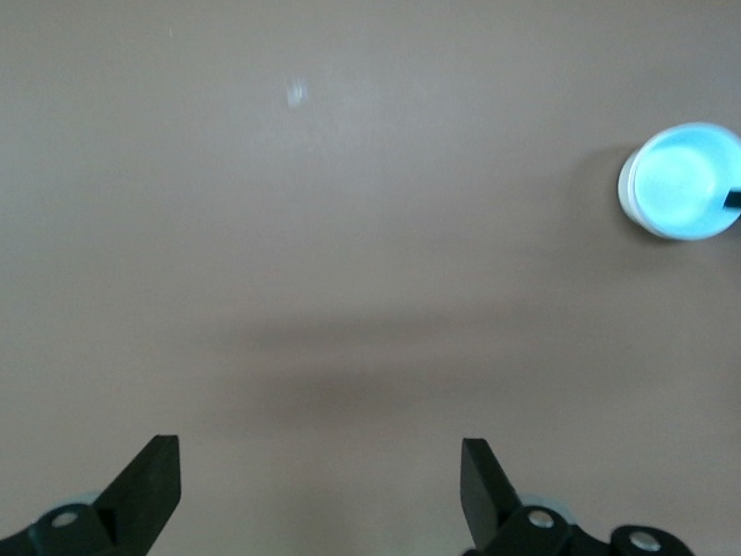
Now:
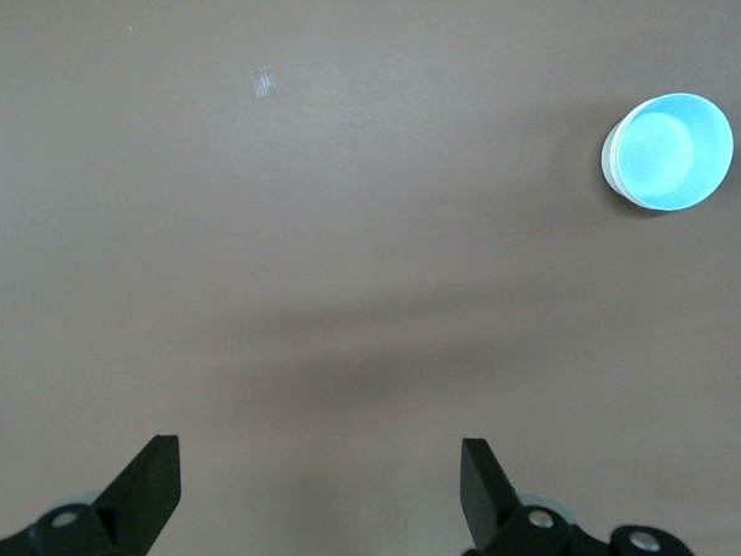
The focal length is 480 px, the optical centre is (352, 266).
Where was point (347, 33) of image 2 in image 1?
[380, 50]
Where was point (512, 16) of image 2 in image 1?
[540, 43]
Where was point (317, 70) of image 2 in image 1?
[349, 84]
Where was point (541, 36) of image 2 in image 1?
[568, 63]
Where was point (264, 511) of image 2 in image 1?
[267, 515]
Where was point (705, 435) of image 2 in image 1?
[710, 464]
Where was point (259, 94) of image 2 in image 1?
[291, 103]
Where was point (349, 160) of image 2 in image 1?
[374, 172]
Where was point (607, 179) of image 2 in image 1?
[623, 206]
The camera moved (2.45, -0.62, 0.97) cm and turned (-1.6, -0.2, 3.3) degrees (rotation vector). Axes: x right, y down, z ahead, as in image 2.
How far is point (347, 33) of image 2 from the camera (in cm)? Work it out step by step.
Same point in image 1: (380, 50)
Lens distortion: small
Corrected for the turn = (380, 50) rotated by (1.6, 0.2, -3.3) degrees = (369, 32)
Shift in x = 369 − 347 = 22 px
Pixels from centre = 369 − 352 = 17 px
Depth = (focal length × move right − pixels from centre × move ahead) / shift = (480 × 2.45 − 17 × 0.97) / 22 = (1176 − 16.49) / 22 = 1159.51 / 22 = 52.7 cm
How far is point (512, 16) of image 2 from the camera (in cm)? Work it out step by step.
Same point in image 1: (540, 43)
Lens distortion: small
Corrected for the turn = (540, 43) rotated by (1.6, 0.2, -3.3) degrees = (531, 15)
Shift in x = 531 − 512 = 19 px
Pixels from centre = 531 − 352 = 179 px
Depth = (focal length × move right − pixels from centre × move ahead) / shift = (480 × 2.45 − 179 × 0.97) / 19 = (1176 − 173.63) / 19 = 1002.37 / 19 = 52.8 cm
